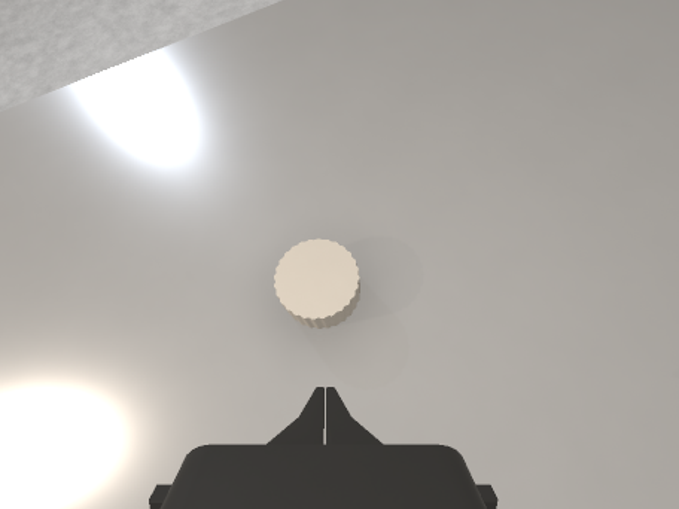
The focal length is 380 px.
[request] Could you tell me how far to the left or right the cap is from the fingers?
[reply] Left: 0.5 centimeters
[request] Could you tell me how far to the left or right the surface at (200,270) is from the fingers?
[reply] Left: 10.0 centimeters
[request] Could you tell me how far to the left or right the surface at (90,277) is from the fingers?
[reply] Left: 19.3 centimeters
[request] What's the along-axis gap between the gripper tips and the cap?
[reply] Around 10.8 centimeters
